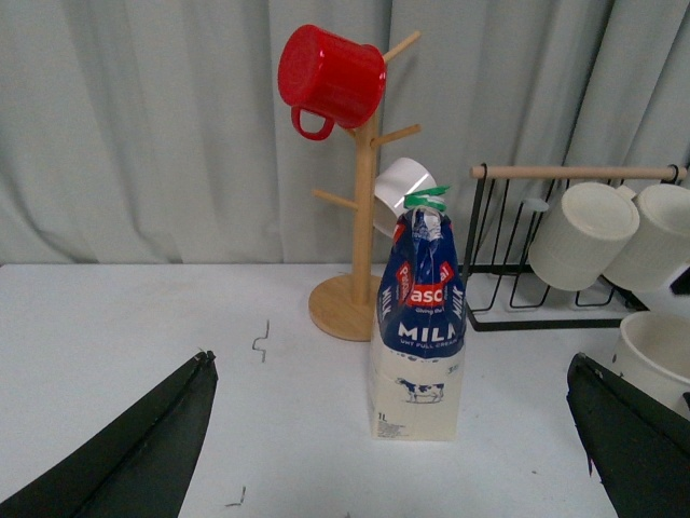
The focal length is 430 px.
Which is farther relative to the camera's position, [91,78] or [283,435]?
[91,78]

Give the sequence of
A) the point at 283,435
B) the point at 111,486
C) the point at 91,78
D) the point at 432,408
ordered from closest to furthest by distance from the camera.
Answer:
the point at 111,486
the point at 432,408
the point at 283,435
the point at 91,78

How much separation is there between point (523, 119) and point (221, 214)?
1.284 ft

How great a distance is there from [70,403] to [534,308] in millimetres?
520

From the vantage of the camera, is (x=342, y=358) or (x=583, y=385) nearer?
(x=583, y=385)

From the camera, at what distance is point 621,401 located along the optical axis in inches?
3.22

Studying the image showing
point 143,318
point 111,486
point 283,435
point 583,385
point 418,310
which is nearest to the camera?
point 111,486

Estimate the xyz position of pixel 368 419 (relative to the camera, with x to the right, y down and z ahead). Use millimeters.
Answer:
(21, 141, 397)

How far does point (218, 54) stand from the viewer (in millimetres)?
447

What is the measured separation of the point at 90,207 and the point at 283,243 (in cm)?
24.9

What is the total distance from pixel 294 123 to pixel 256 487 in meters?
0.306

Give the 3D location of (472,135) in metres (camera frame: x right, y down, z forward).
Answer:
(0.154, -0.157, 0.519)

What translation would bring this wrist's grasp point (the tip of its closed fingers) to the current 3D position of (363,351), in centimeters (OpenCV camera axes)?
(1.2, 7.3, 37.2)

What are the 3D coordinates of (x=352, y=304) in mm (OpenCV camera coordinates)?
(8, 47, 521)

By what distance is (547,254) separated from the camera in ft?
1.521

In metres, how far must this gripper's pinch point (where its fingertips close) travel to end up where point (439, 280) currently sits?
0.194

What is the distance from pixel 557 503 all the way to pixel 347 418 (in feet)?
0.595

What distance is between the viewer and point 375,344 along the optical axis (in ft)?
1.150

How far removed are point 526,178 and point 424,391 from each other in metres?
0.277

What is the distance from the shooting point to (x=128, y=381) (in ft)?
1.408

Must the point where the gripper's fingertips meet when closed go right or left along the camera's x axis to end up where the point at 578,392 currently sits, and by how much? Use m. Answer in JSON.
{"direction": "right", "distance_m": 0.043}

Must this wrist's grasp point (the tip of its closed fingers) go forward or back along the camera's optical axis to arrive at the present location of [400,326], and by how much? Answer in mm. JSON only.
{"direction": "forward", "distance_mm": 207}

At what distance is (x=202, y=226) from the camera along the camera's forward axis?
570mm

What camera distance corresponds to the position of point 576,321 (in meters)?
0.515

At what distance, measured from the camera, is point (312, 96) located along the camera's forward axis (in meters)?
0.346

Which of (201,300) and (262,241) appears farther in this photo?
(262,241)

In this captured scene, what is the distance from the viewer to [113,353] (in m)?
0.463
